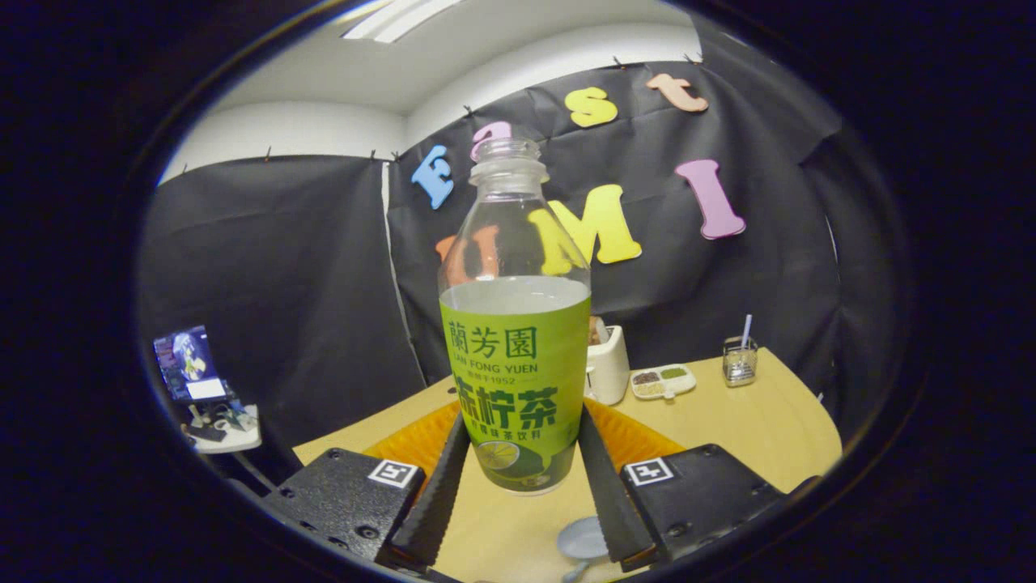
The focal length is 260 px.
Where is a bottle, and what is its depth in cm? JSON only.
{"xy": [515, 270], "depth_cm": 8.7}
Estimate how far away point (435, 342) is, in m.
1.16
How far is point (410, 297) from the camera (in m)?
1.17
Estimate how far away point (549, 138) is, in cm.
80.5
